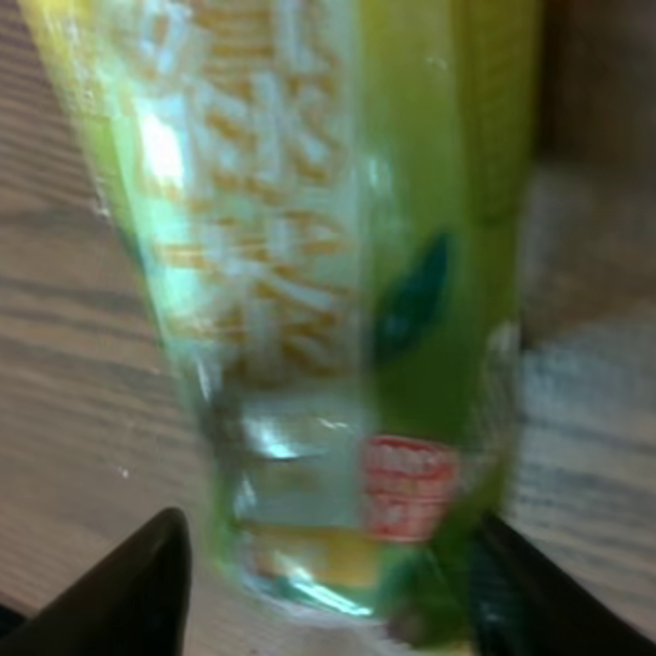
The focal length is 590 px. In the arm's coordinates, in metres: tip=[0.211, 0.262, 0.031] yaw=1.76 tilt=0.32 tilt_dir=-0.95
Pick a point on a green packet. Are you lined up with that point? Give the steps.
Green packet: pixel (303, 128)
Where the gripper would land: (323, 542)
Error right in the picture ≈ -0.003 m
Error up in the picture ≈ 0.065 m
Picture right, in the arm's axes = (cos(yaw), sin(yaw)) = (cos(1.76), sin(1.76)) = (-0.188, 0.982)
Picture up, in the arm's axes = (-sin(yaw), cos(yaw)) = (-0.982, -0.188)
Move = error right · picture right + error up · picture up = -0.003 · (-0.188, 0.982) + 0.065 · (-0.982, -0.188) = (-0.063, -0.015) m
Target = tip + move = (0.211, 0.262) + (-0.063, -0.015) = (0.148, 0.247) m
Distance to move = √((-0.063)² + (-0.015)²) = 0.065 m
Lined up (within 0.02 m)? 0.065 ≥ 0.02, so no
